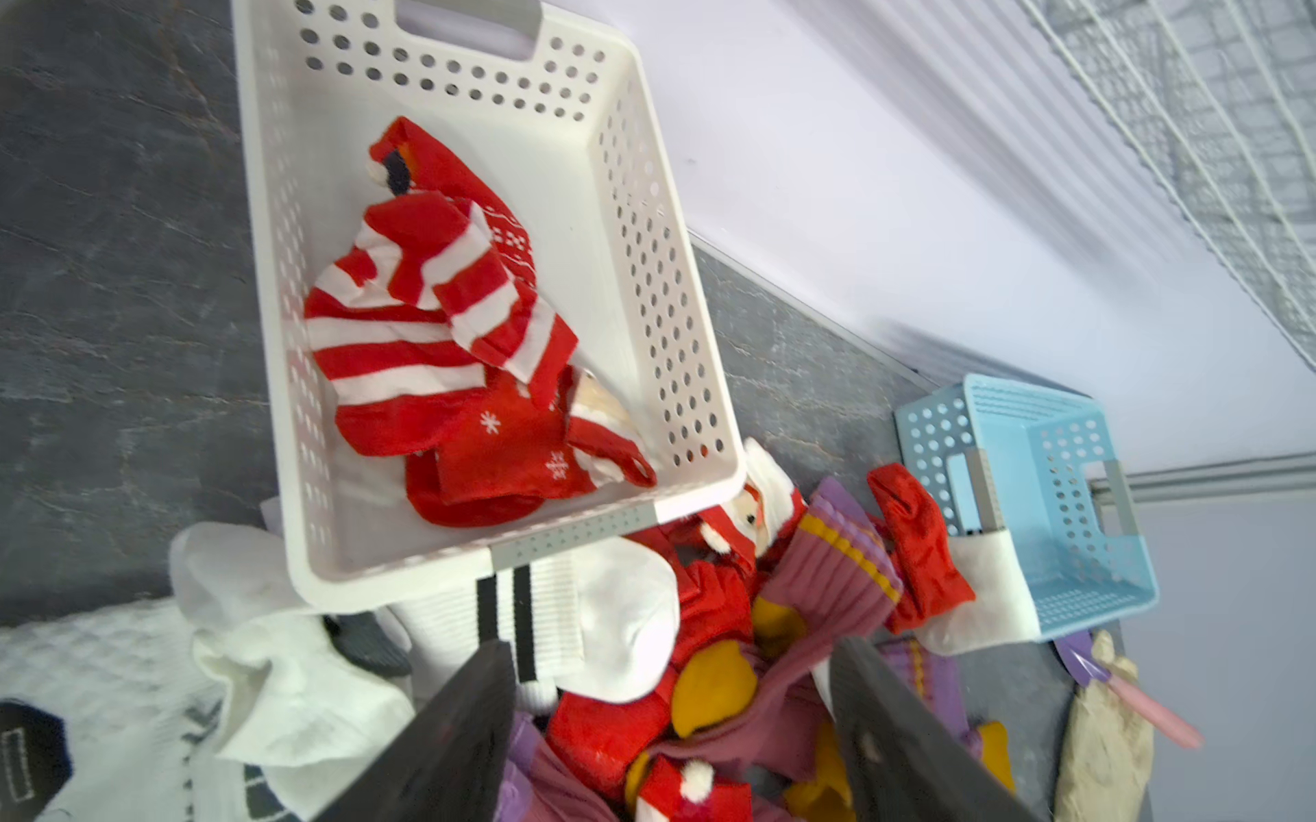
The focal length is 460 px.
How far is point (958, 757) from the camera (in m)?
0.062
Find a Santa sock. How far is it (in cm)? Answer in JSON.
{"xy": [939, 589], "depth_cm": 36.0}
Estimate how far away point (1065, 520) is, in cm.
55.7
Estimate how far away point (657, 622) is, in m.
0.246
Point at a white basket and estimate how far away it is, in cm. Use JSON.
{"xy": [550, 124], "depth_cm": 34.4}
